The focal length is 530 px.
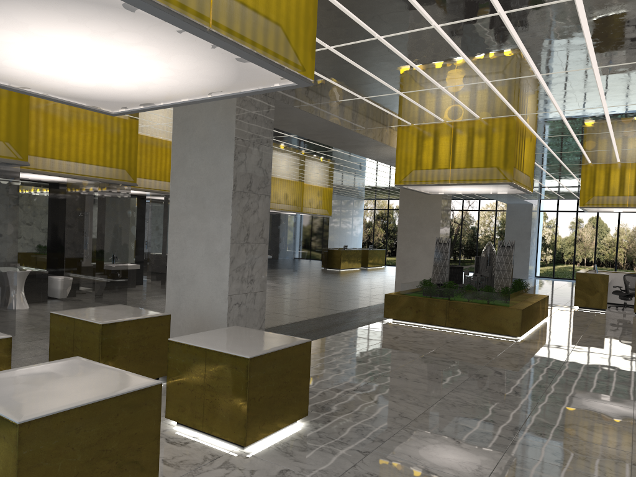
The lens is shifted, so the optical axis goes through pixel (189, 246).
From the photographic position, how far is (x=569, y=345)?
45.3 ft

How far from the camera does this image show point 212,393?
21.3 feet

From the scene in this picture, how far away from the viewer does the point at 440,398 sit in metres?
8.69

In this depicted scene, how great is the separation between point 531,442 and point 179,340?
480cm

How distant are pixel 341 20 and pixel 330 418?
5.95m

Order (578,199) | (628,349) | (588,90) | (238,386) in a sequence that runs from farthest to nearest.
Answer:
(578,199) → (628,349) → (588,90) → (238,386)

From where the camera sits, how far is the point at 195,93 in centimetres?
603

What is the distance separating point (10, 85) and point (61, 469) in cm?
417

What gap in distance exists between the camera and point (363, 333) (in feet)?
46.3

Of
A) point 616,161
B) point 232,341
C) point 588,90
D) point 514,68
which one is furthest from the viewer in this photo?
point 616,161

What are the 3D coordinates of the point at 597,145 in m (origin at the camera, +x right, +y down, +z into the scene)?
(13.44, -3.32, 17.44)

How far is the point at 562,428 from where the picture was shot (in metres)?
7.53

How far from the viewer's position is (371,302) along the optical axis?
2092 centimetres

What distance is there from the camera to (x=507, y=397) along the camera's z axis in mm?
8922

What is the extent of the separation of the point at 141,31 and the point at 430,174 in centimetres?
1322

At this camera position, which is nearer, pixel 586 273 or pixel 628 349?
pixel 628 349

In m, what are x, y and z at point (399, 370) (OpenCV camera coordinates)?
(4.12, 2.43, 10.40)

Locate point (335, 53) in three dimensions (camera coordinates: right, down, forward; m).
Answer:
(2.67, -3.51, 9.65)

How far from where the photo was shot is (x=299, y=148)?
2074 centimetres

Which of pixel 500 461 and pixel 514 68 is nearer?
pixel 500 461

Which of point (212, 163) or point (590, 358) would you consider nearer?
point (212, 163)

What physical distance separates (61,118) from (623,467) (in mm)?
13282

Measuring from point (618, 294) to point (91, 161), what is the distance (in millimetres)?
22153
